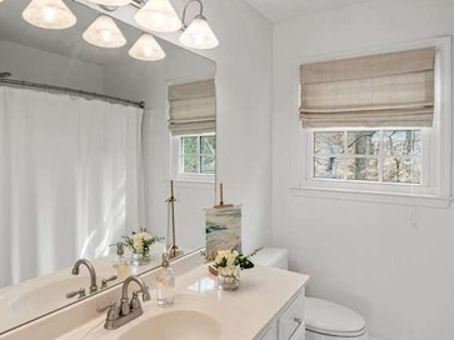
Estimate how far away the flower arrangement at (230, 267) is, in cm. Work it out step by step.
Opposite edges: (246, 255), (221, 289)
True span ~ 18.5 cm
Apparent span = sqrt((246 - 221)**2 + (289 - 255)**2) = 42 px
Focal length ~ 330 px
Distance from the camera = focal length * true span / apparent span = 330 * 18.5 / 42 = 145.4 cm
